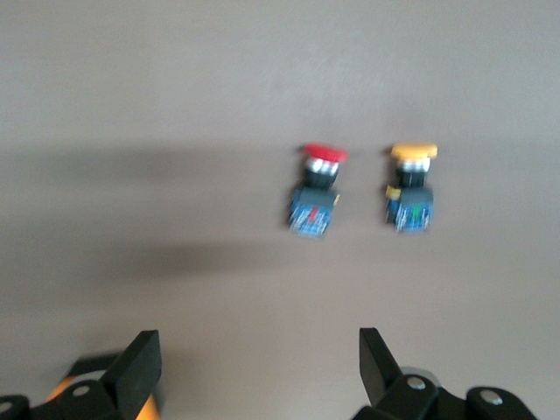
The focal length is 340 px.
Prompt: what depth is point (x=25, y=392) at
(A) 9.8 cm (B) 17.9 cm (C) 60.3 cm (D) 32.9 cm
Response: D

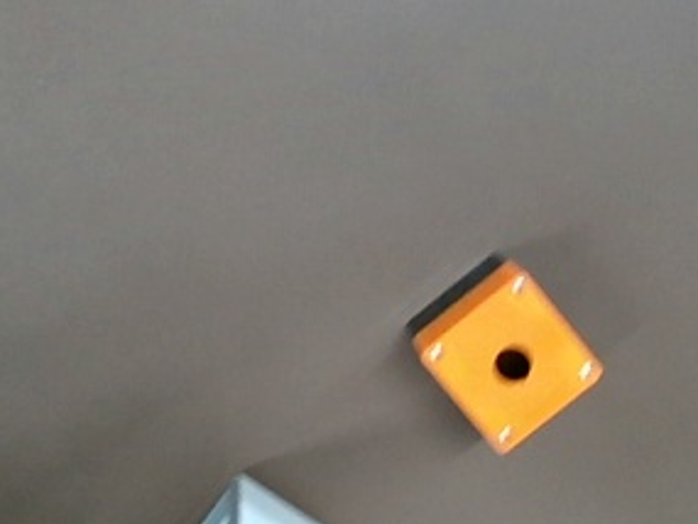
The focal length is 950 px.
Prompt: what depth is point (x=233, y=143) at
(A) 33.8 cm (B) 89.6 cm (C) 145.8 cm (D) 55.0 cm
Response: D

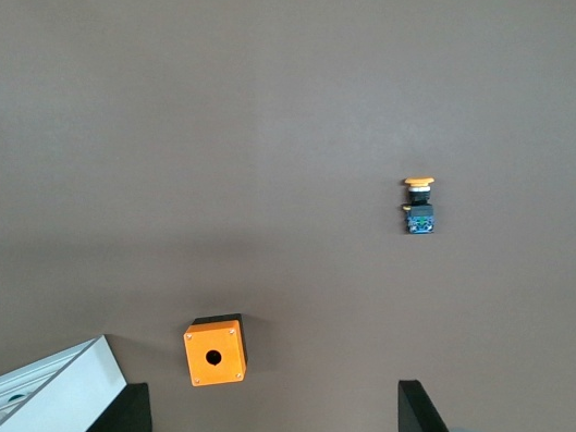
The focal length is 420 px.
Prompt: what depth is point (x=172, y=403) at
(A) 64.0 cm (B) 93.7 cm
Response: A

